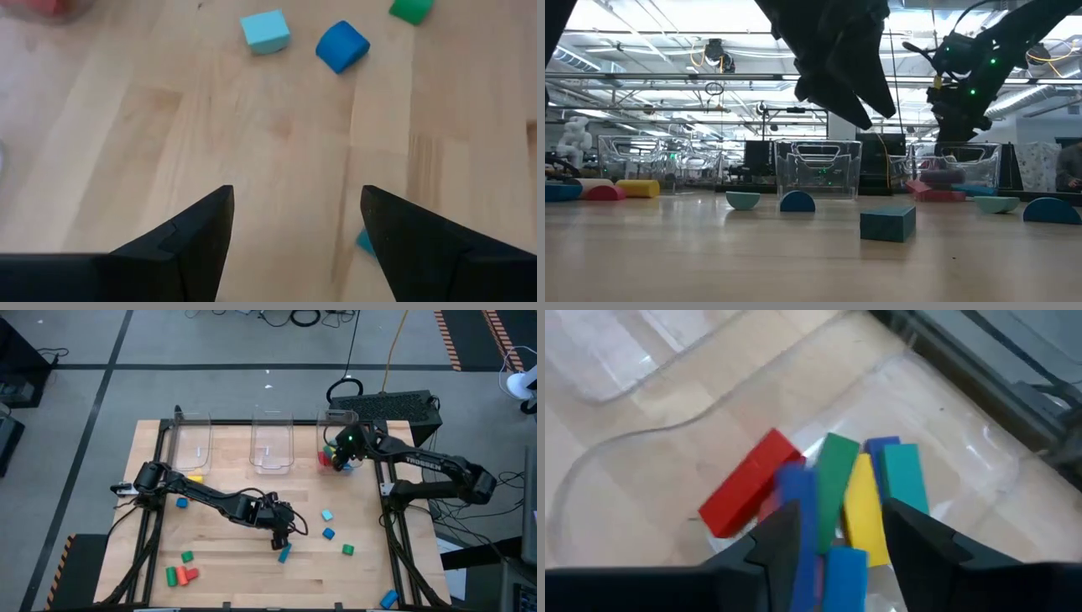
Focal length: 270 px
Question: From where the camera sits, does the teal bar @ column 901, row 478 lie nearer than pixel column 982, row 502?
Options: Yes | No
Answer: Yes

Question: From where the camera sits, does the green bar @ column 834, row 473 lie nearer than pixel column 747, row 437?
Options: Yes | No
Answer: Yes

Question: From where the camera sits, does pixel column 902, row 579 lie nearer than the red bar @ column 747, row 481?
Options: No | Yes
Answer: Yes

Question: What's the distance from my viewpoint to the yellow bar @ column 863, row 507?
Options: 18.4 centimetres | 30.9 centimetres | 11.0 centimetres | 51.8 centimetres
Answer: 18.4 centimetres

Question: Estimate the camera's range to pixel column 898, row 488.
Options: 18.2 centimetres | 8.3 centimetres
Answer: 18.2 centimetres

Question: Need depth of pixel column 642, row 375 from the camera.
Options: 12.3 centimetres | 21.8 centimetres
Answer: 21.8 centimetres

